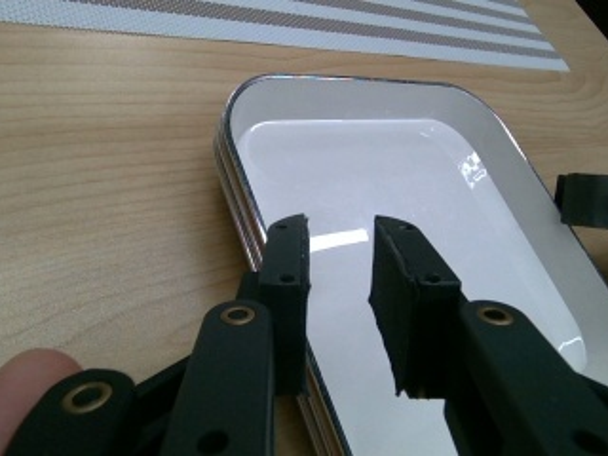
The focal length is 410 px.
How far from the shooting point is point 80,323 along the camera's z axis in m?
0.115

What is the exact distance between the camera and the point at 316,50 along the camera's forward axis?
22.3 centimetres

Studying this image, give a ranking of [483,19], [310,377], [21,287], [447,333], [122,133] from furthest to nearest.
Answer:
[483,19], [122,133], [21,287], [310,377], [447,333]

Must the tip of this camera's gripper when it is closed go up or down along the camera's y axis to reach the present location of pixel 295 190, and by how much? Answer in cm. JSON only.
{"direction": "up", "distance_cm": 2.2}

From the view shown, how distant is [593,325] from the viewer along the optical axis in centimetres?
18.4

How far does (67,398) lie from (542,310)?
19.6cm

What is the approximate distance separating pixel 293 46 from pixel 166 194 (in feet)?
0.385

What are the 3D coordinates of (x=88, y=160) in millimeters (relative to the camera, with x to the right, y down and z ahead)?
(-72, -23, 137)

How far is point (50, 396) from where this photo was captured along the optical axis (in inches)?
2.17

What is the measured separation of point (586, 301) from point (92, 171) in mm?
211

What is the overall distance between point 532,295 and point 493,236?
0.107 feet

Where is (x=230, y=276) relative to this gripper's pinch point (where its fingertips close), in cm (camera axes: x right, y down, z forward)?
(-3.5, 0.9, 2.8)

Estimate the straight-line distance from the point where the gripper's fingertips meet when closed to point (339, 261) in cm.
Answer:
4.7

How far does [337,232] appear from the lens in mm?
166

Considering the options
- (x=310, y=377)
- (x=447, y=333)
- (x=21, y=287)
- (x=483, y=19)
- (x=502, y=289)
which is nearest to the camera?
(x=447, y=333)

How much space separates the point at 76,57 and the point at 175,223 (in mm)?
75

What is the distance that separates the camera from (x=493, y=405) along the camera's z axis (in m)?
0.055

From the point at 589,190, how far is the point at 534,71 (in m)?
0.222

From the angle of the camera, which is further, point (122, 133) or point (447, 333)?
point (122, 133)

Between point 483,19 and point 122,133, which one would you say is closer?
point 122,133

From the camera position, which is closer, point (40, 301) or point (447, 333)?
point (447, 333)

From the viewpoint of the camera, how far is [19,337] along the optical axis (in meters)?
0.107

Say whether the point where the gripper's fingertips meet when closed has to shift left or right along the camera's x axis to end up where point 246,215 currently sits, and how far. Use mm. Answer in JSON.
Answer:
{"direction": "left", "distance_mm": 25}

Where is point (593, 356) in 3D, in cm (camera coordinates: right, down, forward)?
(12.9, 5.7, 18.2)

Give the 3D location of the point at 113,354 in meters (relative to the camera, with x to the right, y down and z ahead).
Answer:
(-0.054, 0.035, 0.115)

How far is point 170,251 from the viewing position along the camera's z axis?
136 millimetres

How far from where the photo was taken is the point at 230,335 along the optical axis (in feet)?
0.209
